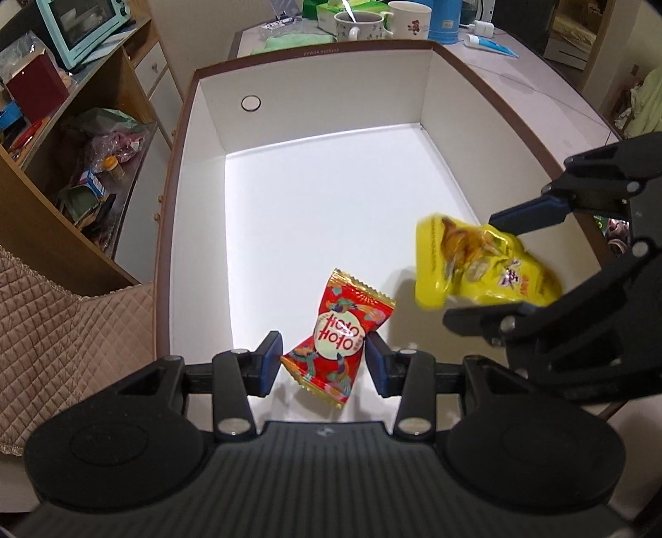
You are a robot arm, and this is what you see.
Tell me the distance from the camera to the box seen at 198,165.
1: 0.11 m
2: 0.22 m

2

is the camera less than 0.073 m away from point 166,185
1: Yes
2: No

2

Order point 172,35 and point 227,445 by distance to the camera: which is closest?
1: point 227,445
2: point 172,35

1

Depth estimate for point 178,469, please.
1: 0.07 m
2: 0.04 m

2

What distance separates point 301,315 from the camera?
1: 0.24 m
2: 0.43 m

1

Between the box seen at 198,165 and point 178,469, what's the distance?
1: 0.22 m
2: 0.11 m
3: 0.44 m
4: 0.06 m

1

Compute the depth of point 562,126 in camera coordinates.
1: 0.17 m
2: 0.25 m
3: 0.36 m

3

